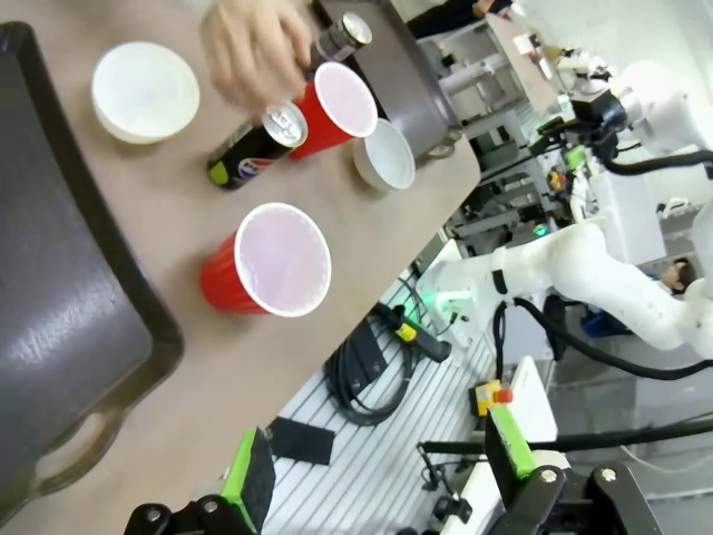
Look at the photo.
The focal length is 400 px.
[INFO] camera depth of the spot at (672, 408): 2.6m
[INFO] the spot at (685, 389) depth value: 2.6m
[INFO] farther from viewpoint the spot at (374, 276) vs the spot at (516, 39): the spot at (516, 39)
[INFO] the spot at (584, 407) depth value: 3.2m
